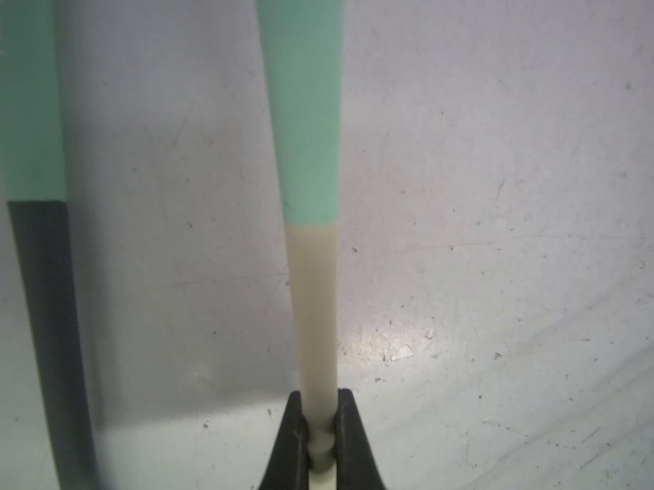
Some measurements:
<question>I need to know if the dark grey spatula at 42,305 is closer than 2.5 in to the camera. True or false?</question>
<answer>False</answer>
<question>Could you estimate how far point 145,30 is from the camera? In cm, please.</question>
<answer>7.6 cm</answer>
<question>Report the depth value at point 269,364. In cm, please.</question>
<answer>10.3 cm</answer>
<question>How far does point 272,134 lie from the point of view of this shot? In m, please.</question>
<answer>0.085 m</answer>
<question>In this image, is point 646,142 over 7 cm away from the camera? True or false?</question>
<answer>True</answer>
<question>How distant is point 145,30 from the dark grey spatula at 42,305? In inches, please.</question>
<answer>3.1 in</answer>
